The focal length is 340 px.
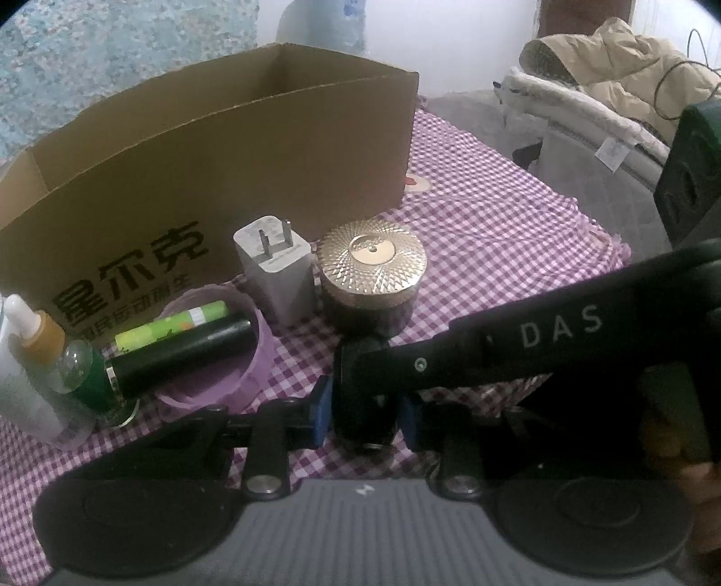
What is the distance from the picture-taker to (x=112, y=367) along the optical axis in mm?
133

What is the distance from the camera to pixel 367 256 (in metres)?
0.17

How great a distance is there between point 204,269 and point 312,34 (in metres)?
1.46

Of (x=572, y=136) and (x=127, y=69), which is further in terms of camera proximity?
(x=127, y=69)

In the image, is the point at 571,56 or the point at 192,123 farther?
the point at 571,56

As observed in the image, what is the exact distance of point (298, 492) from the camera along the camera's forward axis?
6.0 centimetres

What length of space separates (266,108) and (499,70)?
2706 millimetres

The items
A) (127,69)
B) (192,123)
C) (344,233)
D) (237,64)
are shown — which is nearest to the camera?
(192,123)

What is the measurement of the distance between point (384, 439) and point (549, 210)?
0.834 feet

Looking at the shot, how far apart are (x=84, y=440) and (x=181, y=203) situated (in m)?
0.15

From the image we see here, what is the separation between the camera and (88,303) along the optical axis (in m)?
0.15

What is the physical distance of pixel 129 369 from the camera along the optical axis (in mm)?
136

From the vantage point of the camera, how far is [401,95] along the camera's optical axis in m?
0.20

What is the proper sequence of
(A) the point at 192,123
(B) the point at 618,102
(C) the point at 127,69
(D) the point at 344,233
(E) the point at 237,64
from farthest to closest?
(C) the point at 127,69 → (B) the point at 618,102 → (E) the point at 237,64 → (D) the point at 344,233 → (A) the point at 192,123

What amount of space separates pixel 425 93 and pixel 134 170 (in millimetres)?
2148

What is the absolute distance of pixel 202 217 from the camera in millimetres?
176

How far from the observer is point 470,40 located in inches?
64.20

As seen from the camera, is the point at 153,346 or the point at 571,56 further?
the point at 571,56

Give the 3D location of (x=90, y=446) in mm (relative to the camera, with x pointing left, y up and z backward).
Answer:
(160, -80, -138)

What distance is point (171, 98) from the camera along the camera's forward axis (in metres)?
0.26

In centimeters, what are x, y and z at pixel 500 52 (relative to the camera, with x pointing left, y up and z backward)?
(-100.7, 190.3, -183.1)

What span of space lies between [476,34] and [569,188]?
6.261ft

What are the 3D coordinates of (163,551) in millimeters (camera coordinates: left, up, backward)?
(33, -40, -38)
